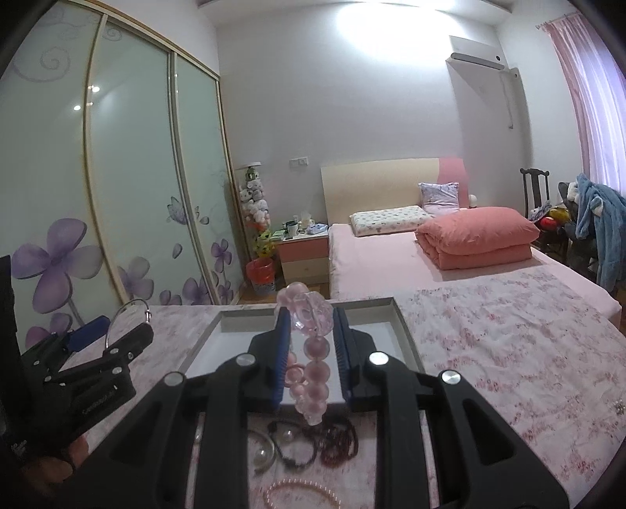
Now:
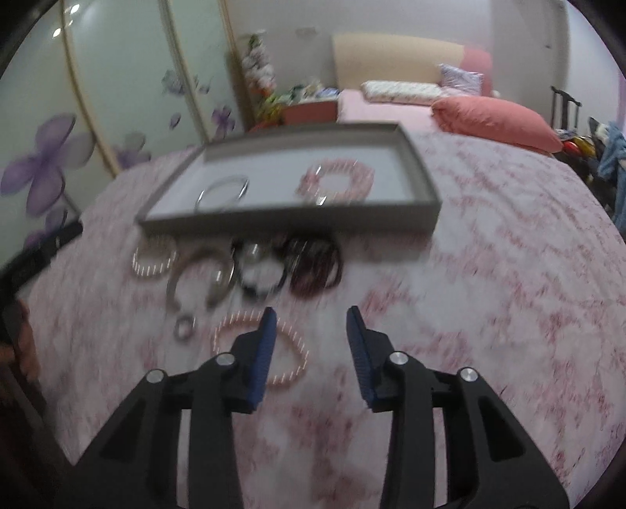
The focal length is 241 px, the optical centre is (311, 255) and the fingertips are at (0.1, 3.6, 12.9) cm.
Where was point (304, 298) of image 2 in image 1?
[332, 466]
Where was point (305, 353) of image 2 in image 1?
[338, 501]
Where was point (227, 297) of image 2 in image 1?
[271, 467]
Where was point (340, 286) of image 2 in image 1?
[358, 456]
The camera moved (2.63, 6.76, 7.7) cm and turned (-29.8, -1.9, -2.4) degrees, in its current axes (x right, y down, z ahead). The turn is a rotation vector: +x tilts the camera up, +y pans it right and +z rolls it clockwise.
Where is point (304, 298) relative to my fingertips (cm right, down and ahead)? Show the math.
Same point in image 1: (332, 466)
Lens distortion: too large to triangulate
Depth: about 17.2 cm
Right of the camera = (x - centre x) * depth / focal length = (304 - 311) * 17.2 / 241 = -0.5 cm
Down from the camera = (y - centre y) * depth / focal length = (298 - 255) * 17.2 / 241 = 3.1 cm
Offset = (right, down, depth) - fingertips = (-0.5, 3.1, 17.2) - (0.1, 3.6, 12.9) = (-0.6, -0.5, 4.3) cm
Between the fingers? no
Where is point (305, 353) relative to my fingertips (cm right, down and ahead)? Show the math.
Same point in image 1: (338, 501)
Lens distortion: too large to triangulate
Depth: about 14.4 cm
Right of the camera: about -0.4 cm
Down from the camera: about 6.2 cm
Offset = (right, down, depth) - fingertips = (-0.4, 6.2, 14.4) - (0.1, 3.6, 12.9) = (-0.5, 2.6, 1.5) cm
Between the fingers? no
